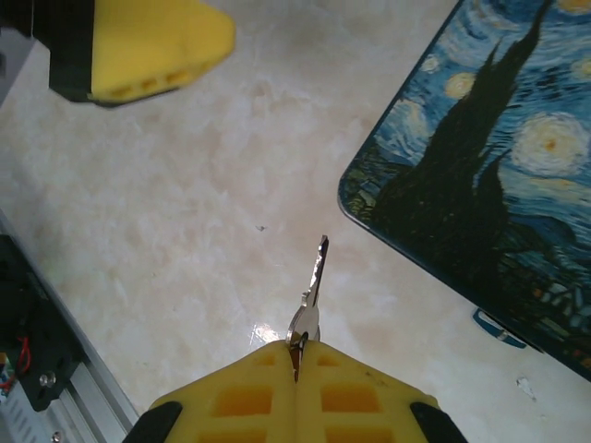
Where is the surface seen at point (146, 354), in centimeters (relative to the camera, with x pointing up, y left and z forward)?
(-10.3, 11.9, 28.8)

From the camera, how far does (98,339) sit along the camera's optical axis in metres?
0.32

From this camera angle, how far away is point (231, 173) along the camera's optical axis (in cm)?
28.3

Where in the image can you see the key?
(311, 293)

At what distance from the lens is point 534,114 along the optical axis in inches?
5.13

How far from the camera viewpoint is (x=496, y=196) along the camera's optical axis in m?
0.13

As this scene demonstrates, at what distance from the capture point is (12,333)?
1.099 feet

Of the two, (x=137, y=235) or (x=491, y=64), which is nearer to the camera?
(x=491, y=64)

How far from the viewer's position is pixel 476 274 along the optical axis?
0.13m

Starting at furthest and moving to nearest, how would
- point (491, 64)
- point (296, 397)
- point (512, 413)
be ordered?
point (512, 413) > point (491, 64) > point (296, 397)

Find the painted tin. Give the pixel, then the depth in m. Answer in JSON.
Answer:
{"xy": [481, 166], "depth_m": 0.135}

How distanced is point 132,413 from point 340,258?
207 millimetres

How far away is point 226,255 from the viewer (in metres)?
0.27

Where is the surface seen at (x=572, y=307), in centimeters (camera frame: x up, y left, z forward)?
(-2.7, -8.9, 11.6)

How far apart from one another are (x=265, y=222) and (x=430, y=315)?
0.12 m

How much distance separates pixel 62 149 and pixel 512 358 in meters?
0.45

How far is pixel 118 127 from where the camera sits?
355 mm

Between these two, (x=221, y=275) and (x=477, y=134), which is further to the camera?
(x=221, y=275)

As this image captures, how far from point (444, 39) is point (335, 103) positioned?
10.9 centimetres
